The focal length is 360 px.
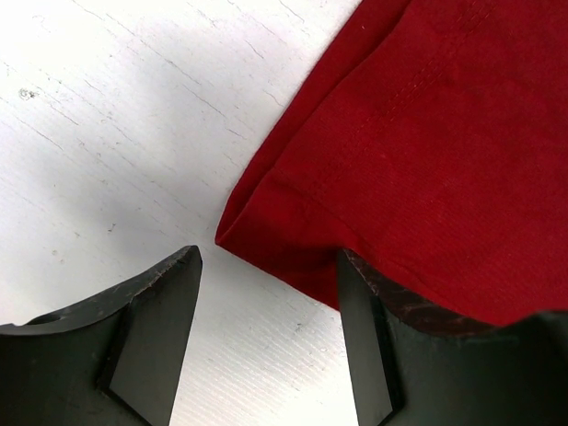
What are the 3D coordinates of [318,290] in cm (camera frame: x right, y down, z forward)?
(1.5, 3.5, 16.2)

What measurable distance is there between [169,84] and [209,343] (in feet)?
0.40

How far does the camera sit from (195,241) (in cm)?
16.2

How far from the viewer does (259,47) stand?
13.6cm

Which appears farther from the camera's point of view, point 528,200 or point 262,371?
point 262,371

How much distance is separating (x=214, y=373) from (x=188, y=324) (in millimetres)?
65

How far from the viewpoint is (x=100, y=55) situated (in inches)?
5.56

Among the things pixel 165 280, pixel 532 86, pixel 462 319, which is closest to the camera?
pixel 462 319

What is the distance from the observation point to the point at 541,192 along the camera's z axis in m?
0.14

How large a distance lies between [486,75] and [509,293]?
0.09 metres

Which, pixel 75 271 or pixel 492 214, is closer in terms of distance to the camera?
pixel 492 214

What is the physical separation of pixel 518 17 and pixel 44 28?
0.581ft

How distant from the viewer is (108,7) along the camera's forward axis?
0.447 ft

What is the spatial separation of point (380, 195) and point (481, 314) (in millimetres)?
73

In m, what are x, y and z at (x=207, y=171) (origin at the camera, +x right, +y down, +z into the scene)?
(-0.032, -0.017, 0.152)

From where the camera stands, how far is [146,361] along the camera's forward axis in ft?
0.30

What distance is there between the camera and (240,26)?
0.14 m

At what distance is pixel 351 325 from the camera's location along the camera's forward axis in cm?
11.6

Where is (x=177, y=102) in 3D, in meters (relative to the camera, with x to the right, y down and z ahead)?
(-0.043, -0.044, 0.145)

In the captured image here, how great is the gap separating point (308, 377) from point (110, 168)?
0.14m

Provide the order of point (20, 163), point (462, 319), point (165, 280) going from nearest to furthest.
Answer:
point (462, 319), point (165, 280), point (20, 163)

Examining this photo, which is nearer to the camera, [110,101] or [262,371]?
[110,101]

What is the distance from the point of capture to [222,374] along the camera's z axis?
18.2 cm
